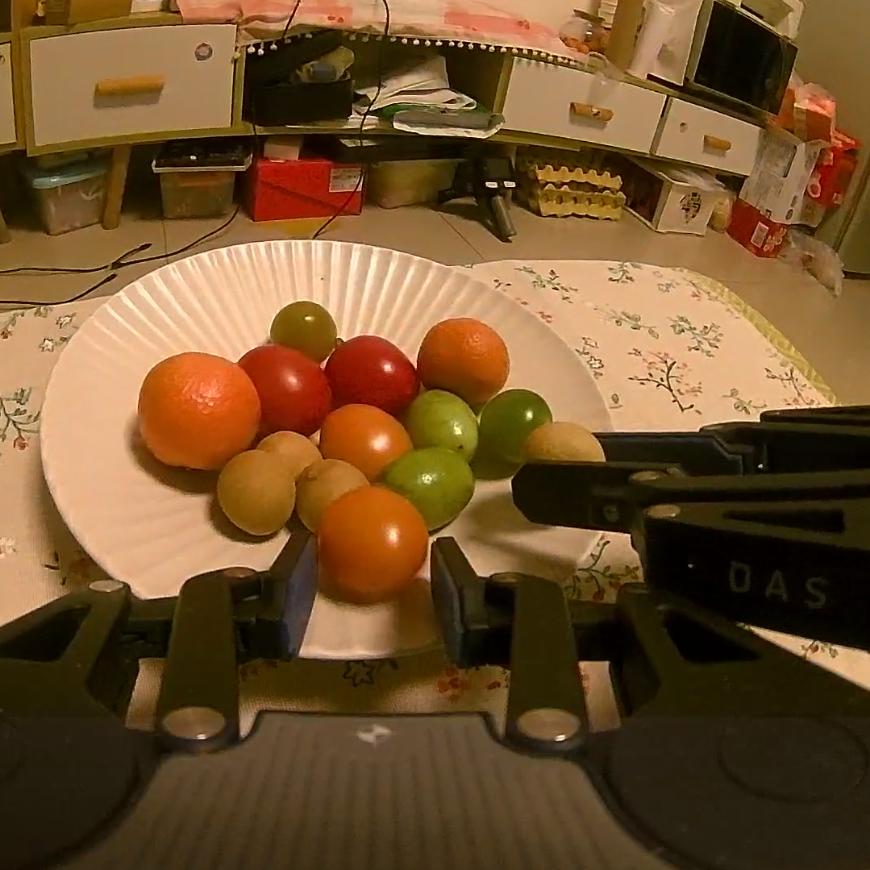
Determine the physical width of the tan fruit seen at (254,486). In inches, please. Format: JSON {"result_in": 0.9}
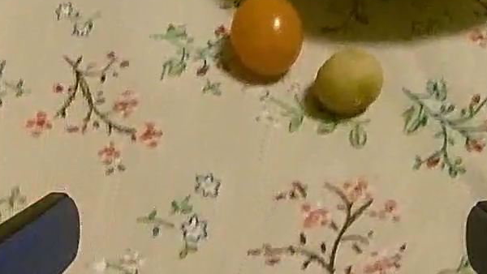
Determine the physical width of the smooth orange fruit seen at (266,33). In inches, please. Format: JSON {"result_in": 1.2}
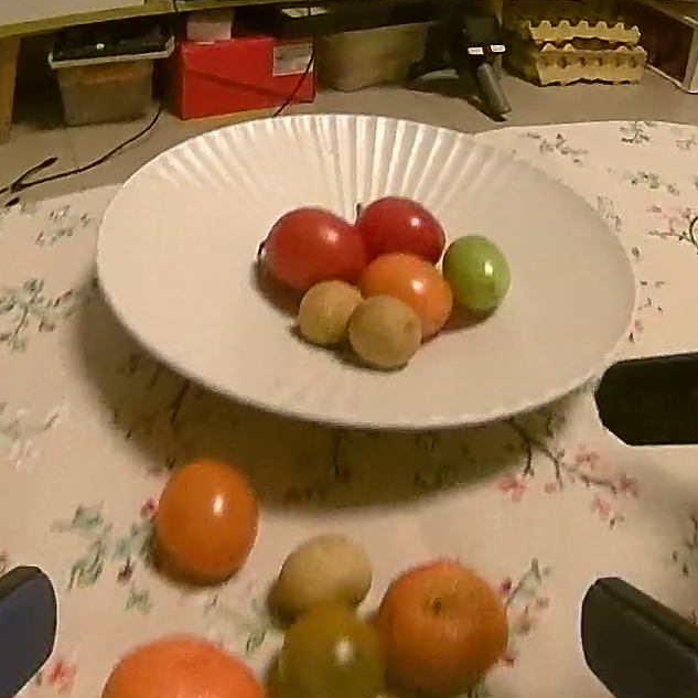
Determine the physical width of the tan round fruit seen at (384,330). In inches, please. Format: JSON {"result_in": 1.0}
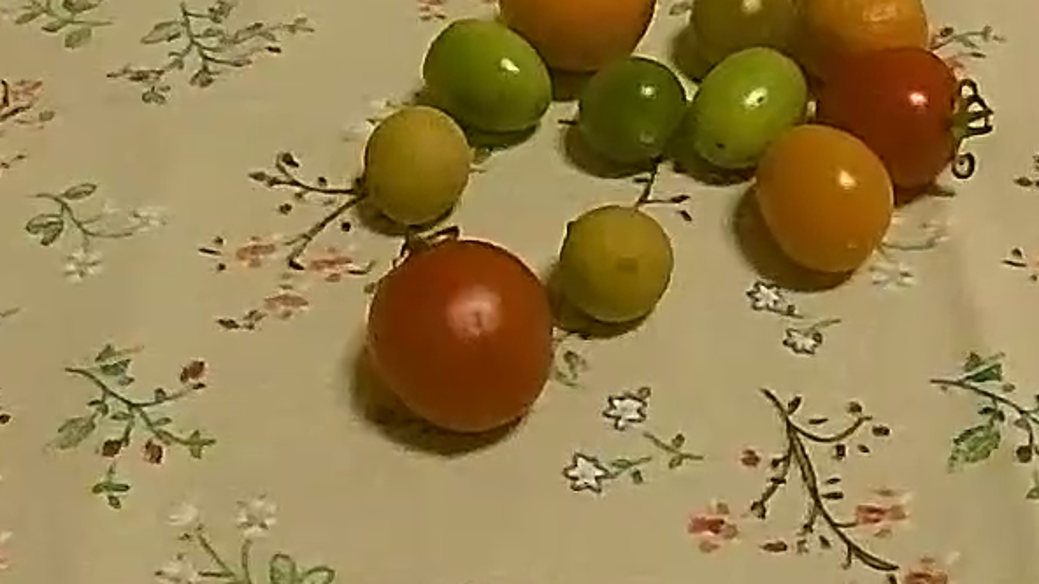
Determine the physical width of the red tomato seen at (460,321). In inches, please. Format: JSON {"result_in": 1.5}
